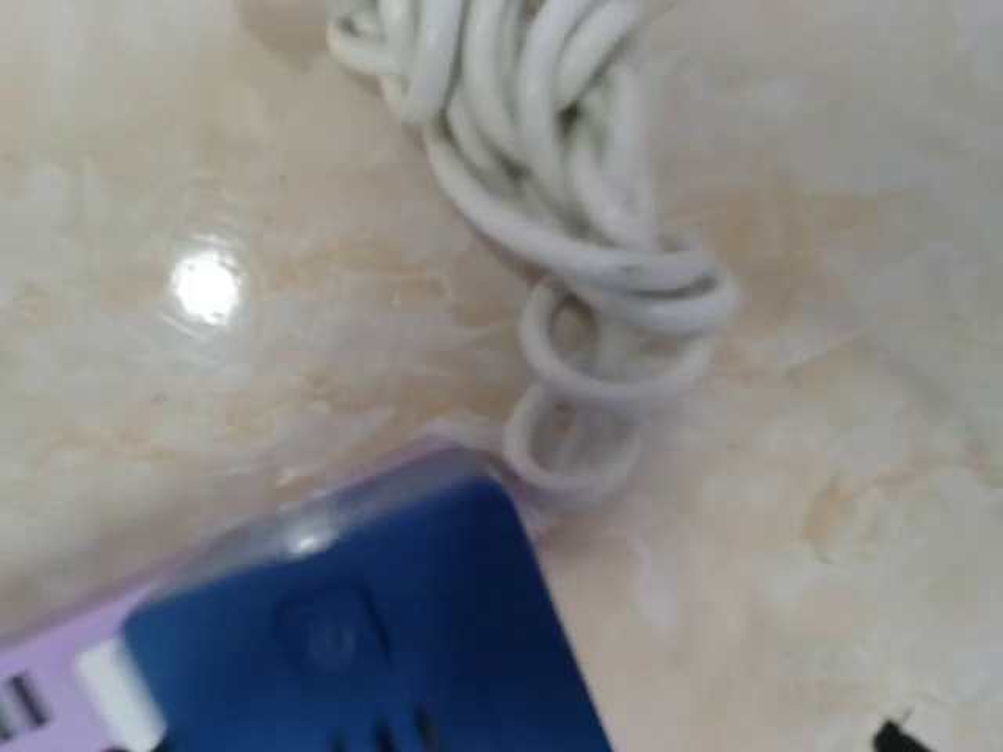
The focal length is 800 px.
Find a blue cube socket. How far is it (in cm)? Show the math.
Pixel: (412, 635)
Opposite edges: (137, 611), (554, 611)
Apparent span = 554 - 137 = 417 px
Physical span ≈ 5.7 cm
Depth = focal length * physical span / apparent span = 800 * 5.7 / 417 = 10.9 cm
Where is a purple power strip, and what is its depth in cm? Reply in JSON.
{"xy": [47, 712], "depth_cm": 15.3}
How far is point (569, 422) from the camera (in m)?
0.20
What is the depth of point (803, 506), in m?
0.21
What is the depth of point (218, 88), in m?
0.18
